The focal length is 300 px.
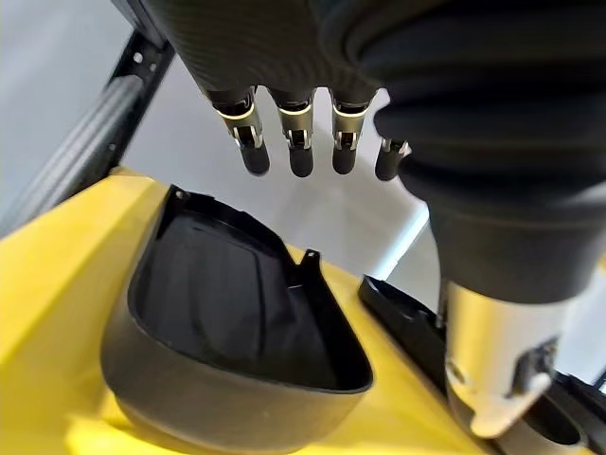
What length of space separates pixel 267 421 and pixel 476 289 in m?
0.082

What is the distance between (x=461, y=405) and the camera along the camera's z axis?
0.277 ft

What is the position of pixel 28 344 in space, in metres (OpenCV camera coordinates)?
(-0.112, 0.040, 0.118)

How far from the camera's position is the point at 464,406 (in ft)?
0.275

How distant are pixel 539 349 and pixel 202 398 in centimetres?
9.4

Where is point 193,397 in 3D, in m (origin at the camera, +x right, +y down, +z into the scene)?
(-0.037, 0.049, 0.095)

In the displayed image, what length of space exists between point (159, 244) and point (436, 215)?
22.5 cm

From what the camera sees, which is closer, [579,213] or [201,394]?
[579,213]

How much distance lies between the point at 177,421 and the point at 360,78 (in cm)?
11.8

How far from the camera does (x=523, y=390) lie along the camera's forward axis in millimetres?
75

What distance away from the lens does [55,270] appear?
6.31 inches

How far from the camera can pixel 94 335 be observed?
0.455 ft

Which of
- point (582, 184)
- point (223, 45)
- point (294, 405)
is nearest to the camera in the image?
point (582, 184)

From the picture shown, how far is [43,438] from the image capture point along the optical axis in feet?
0.301

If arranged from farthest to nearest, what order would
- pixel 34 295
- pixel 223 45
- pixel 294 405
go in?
pixel 34 295 > pixel 294 405 > pixel 223 45

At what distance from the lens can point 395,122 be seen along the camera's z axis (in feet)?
0.201

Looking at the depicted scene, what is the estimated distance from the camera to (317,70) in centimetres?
8.0

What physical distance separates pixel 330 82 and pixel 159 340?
9.4 centimetres

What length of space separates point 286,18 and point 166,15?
29mm

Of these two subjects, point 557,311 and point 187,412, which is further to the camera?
point 187,412

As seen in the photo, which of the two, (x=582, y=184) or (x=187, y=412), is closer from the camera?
(x=582, y=184)

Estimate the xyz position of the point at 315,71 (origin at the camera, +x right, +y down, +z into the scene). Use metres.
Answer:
(0.002, -0.046, 0.080)

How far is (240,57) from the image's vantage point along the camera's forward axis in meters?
0.079
